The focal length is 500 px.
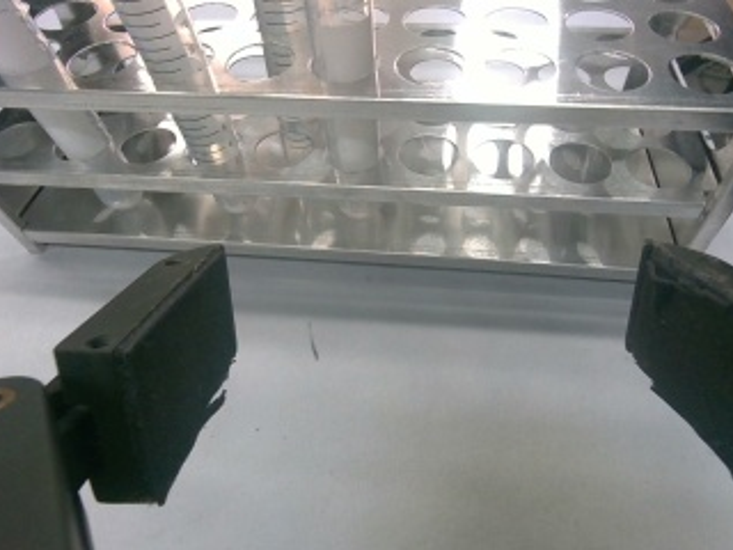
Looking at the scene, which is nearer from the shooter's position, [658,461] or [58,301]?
[658,461]

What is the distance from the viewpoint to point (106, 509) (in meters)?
0.142

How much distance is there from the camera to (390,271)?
0.605 ft

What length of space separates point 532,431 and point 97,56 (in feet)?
0.556

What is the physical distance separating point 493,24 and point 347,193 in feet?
0.218

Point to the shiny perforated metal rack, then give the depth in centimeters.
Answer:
(553, 108), 11.9 centimeters

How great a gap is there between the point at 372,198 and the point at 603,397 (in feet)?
0.309

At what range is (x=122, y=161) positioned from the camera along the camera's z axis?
0.170 m

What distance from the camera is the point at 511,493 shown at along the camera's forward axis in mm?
134

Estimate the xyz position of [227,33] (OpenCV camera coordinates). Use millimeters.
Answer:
(-42, -73, 153)

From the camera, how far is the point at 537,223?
0.178 metres

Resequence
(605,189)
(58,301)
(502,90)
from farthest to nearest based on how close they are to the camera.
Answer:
1. (58,301)
2. (605,189)
3. (502,90)

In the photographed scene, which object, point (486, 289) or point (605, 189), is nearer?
point (605, 189)

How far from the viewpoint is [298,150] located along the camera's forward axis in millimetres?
165

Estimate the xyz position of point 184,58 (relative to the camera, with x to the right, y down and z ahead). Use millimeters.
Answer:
(-49, -58, 137)

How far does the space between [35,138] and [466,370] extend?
6.44 inches

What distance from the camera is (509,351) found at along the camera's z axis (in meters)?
0.160

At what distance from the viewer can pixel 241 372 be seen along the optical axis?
0.164 m

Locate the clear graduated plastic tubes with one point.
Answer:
[179, 79]
